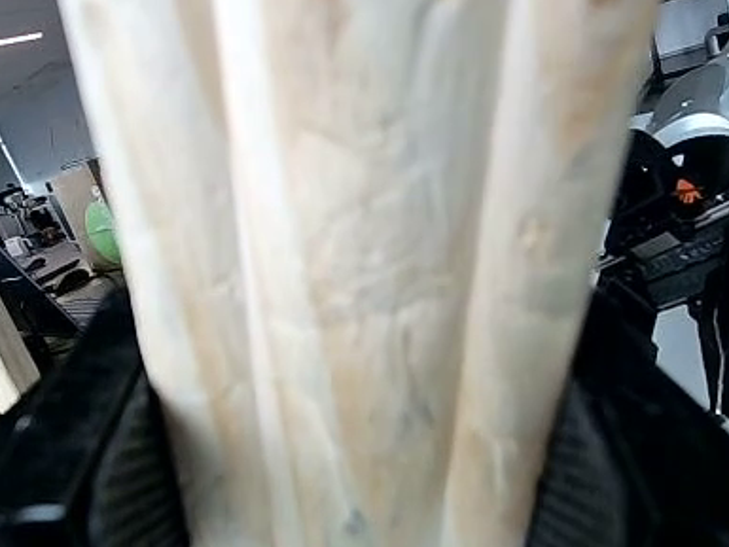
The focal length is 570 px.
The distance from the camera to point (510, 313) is 6 cm.
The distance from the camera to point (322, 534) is 7 cm.
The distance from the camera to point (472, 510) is 7 cm.
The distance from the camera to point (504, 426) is 6 cm.
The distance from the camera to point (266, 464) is 7 cm.
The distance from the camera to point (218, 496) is 7 cm.
